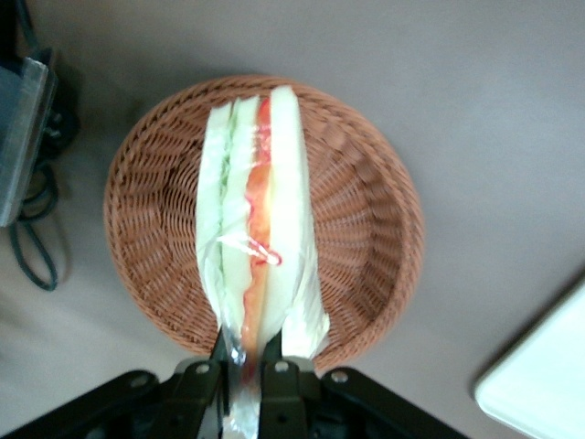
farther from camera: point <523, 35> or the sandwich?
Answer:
point <523, 35>
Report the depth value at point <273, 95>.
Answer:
~0.179 meters
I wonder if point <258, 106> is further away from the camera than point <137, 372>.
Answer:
yes
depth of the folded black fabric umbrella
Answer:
not in this picture
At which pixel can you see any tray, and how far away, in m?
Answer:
<538, 389>, 0.400 meters
